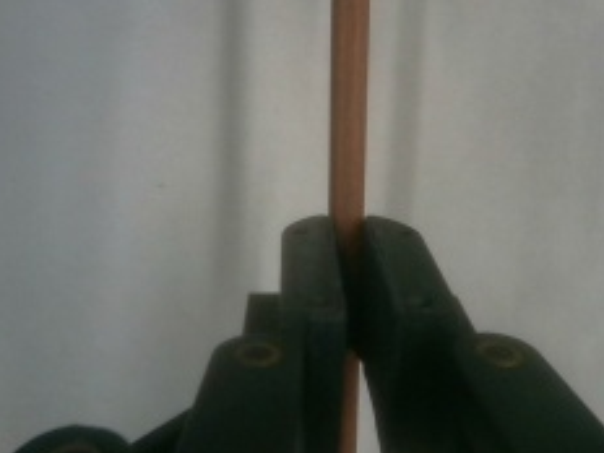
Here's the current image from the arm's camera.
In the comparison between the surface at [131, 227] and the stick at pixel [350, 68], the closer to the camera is the stick at pixel [350, 68].
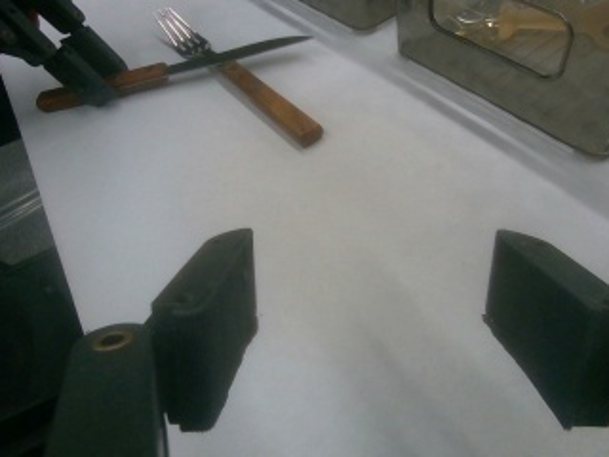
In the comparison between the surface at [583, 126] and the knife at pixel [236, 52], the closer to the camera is the surface at [583, 126].
